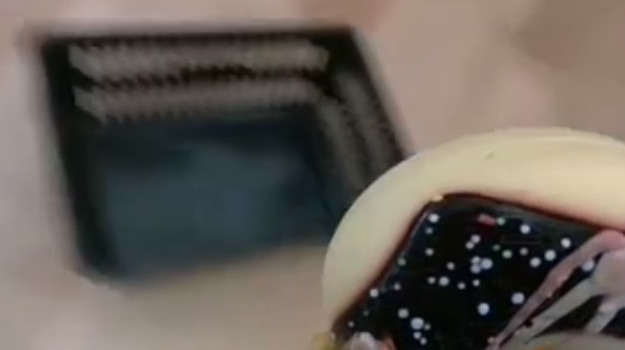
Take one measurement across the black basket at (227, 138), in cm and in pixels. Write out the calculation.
Real size ≈ 10.7 cm
Edges: (206, 31), (250, 254)
Size in pixels = √((250 - 206)² + (254 - 31)²) = 227 px
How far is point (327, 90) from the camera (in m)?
0.319
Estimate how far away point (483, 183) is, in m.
0.089
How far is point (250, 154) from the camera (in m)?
0.313
